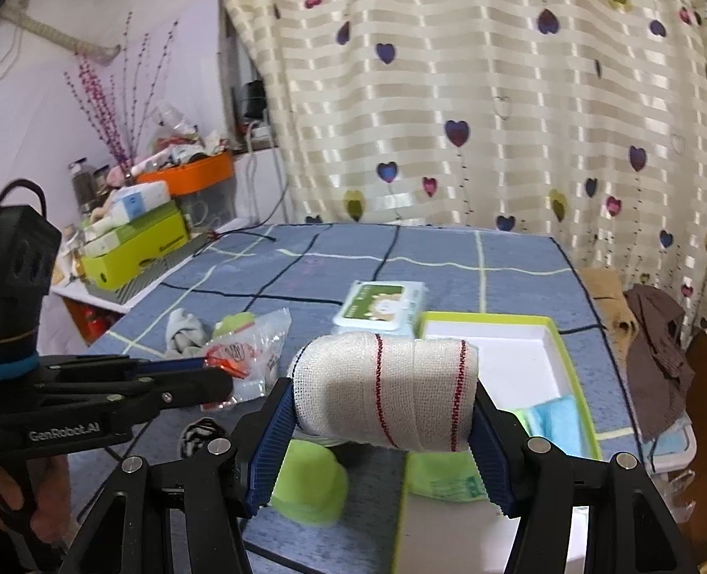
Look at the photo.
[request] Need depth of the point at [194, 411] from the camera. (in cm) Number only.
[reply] 29.7
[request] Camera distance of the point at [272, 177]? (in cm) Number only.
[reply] 85.2
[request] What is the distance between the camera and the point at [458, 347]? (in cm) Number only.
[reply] 10.6
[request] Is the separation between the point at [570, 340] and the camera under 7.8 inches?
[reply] no
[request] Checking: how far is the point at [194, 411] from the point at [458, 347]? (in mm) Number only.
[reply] 307
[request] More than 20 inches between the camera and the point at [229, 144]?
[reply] yes
